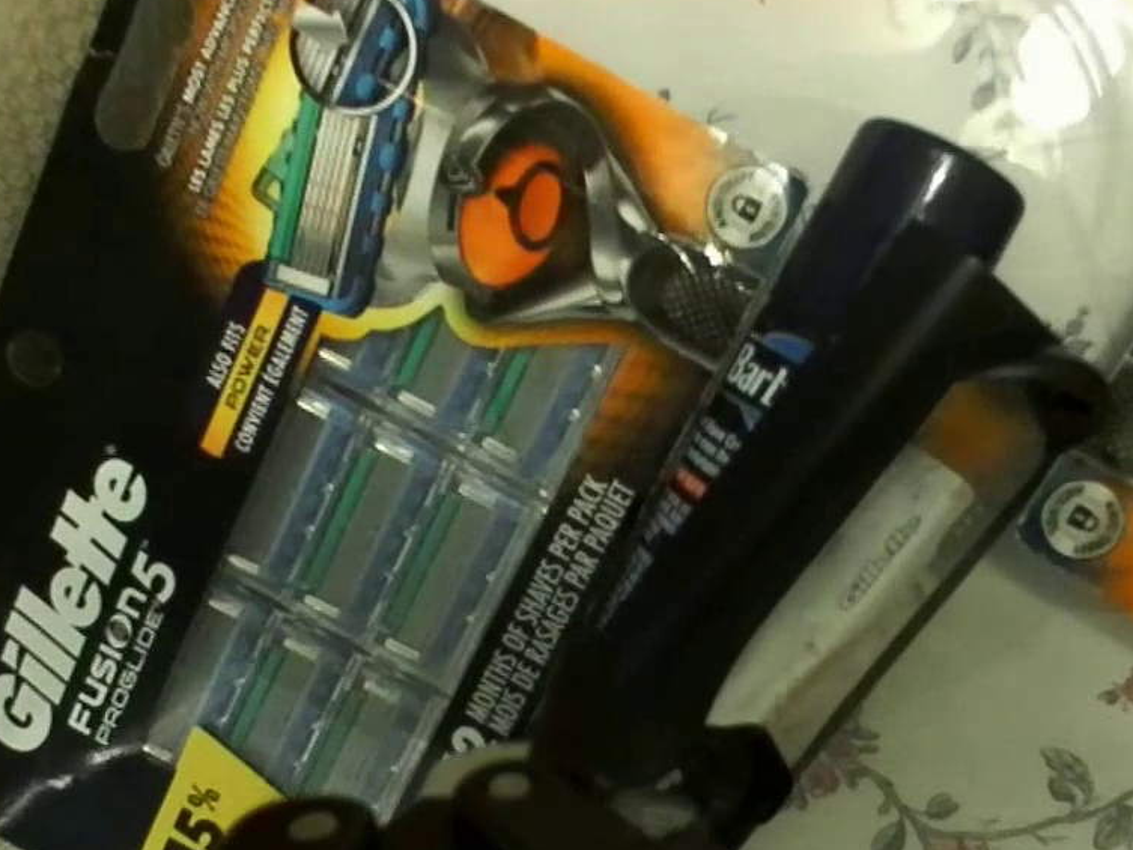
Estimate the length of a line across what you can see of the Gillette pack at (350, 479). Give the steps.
True size ≈ 12.9 cm
Edge pixels: (0, 290), (586, 606)
Apparent size = √((586 - 0)² + (606 - 290)²) = 666 px
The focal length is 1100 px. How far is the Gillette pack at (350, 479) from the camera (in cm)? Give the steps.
Distance from the camera = focal length · true size / apparent size = 1100 · 12.9 / 666 = 21.3 cm
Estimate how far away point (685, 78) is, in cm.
21.7
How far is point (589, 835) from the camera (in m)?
0.10
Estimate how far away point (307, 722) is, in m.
0.23
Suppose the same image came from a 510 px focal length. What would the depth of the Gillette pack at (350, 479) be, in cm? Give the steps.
Distance from the camera = focal length · true size / apparent size = 510 · 12.9 / 666 = 9.9 cm
